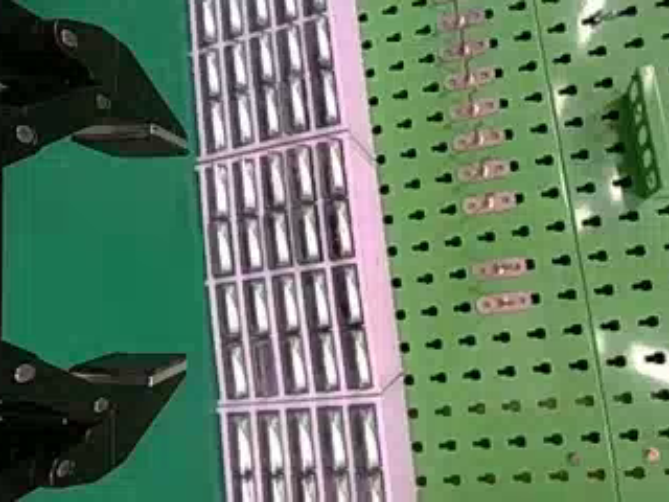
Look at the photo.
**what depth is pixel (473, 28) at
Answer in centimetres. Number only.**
69.2

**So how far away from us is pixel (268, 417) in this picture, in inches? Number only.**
23.0

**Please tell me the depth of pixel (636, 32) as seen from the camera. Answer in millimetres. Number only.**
610

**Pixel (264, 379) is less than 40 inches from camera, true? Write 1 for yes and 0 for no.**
1

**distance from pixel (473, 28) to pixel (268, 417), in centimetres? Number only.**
64.8

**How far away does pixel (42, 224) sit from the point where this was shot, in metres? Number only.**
0.425

